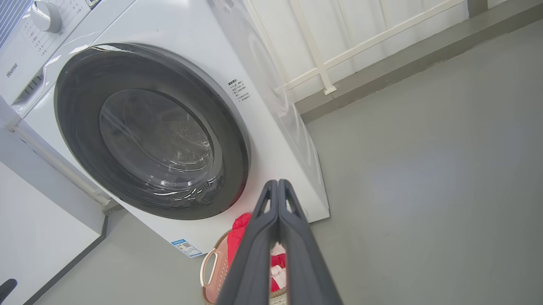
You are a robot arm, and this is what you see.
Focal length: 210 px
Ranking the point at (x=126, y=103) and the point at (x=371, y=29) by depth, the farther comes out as the point at (x=371, y=29).
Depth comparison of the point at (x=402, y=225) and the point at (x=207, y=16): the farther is the point at (x=402, y=225).
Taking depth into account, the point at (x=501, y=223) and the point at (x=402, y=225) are 17.9 cm apart.
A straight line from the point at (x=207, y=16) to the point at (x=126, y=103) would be 26.8 cm long.
